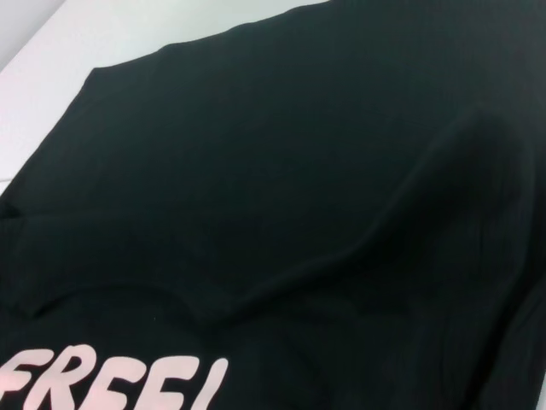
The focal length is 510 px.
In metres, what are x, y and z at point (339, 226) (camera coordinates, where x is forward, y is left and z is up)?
(0.318, -0.038, -0.013)

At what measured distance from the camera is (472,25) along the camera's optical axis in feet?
1.293

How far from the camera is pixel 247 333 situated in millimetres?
295

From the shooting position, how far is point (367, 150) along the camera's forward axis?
0.353 meters

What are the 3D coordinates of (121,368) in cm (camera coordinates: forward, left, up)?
(31.7, 9.5, -9.9)

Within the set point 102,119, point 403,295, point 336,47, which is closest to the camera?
point 403,295

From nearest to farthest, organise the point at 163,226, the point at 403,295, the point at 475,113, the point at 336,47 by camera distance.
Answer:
1. the point at 403,295
2. the point at 475,113
3. the point at 163,226
4. the point at 336,47

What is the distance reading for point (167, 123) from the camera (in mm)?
499

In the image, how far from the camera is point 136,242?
39.5 cm

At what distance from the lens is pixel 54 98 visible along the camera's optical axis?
2.234ft

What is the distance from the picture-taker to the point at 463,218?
28.5 cm

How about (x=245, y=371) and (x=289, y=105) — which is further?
(x=289, y=105)

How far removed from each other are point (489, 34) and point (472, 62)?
31 mm

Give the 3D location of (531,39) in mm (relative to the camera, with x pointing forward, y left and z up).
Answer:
(357, -173, 114)

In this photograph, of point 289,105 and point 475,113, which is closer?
point 475,113

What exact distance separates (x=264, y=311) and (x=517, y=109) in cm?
19.7

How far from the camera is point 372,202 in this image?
0.320 meters

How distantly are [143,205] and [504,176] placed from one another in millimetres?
272

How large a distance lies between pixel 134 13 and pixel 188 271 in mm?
548

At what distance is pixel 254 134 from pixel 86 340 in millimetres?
199

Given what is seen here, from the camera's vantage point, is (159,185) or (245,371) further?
(159,185)

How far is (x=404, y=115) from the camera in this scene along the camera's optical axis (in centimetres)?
36.0

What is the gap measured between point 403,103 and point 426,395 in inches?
8.20
